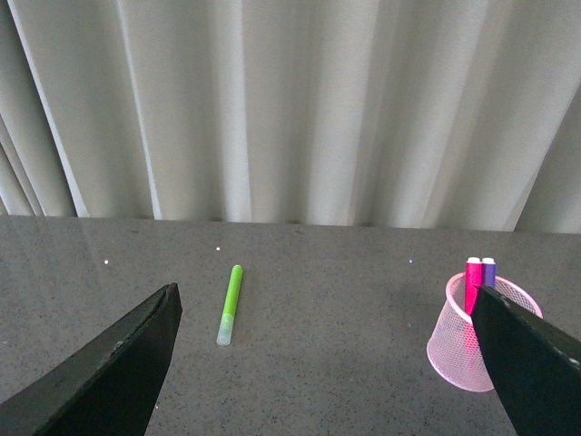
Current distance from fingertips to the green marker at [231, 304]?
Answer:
38.5 cm
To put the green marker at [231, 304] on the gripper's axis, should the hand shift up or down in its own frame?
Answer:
down
